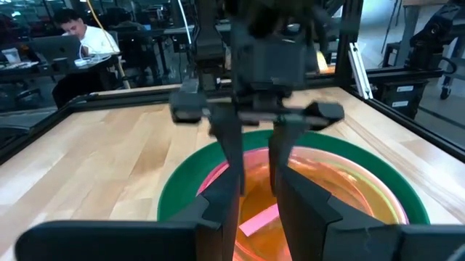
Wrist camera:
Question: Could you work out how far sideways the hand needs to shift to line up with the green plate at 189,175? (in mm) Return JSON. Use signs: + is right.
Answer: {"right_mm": -64}

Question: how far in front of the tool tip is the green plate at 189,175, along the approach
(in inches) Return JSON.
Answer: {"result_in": 5.9}

